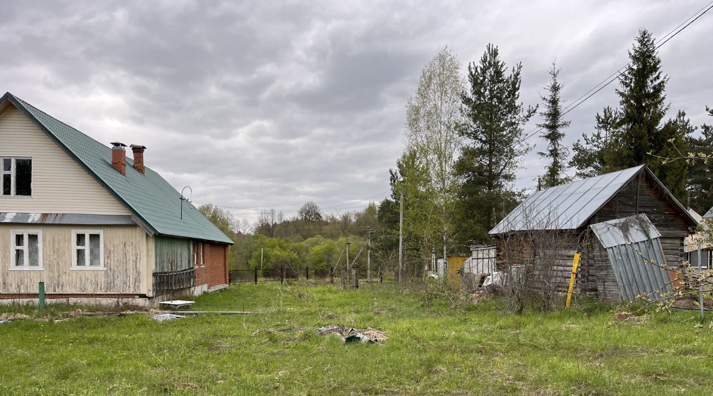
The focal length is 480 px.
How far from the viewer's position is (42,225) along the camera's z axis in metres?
15.1

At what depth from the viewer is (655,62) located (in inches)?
1034

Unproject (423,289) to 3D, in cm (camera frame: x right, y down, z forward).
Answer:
(248, 339, 1789)

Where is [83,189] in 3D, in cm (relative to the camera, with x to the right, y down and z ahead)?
(-865, -26, 1526)

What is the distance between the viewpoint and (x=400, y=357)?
818 cm

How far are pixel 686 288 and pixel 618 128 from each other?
28679mm

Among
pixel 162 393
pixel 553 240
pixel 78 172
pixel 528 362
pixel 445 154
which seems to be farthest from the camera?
pixel 445 154

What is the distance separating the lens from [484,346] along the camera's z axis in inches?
352

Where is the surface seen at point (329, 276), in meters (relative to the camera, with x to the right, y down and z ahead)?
(-1.67, 4.85, 29.81)

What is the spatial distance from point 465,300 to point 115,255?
11068 millimetres

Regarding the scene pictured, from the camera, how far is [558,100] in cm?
3341

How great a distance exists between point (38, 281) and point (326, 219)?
52.1 meters

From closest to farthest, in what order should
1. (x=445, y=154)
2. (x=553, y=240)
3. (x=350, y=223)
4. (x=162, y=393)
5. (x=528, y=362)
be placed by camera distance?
(x=162, y=393) → (x=528, y=362) → (x=553, y=240) → (x=445, y=154) → (x=350, y=223)

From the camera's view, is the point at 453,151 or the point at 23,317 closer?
the point at 23,317

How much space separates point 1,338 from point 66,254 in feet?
17.0

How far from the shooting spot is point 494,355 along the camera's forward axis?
27.6 ft

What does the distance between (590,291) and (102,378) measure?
548 inches

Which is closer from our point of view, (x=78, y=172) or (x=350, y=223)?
(x=78, y=172)

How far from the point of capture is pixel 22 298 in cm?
1493

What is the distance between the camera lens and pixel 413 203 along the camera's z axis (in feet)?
91.6

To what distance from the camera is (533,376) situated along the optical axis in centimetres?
699

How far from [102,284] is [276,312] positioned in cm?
590

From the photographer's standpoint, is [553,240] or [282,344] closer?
[282,344]
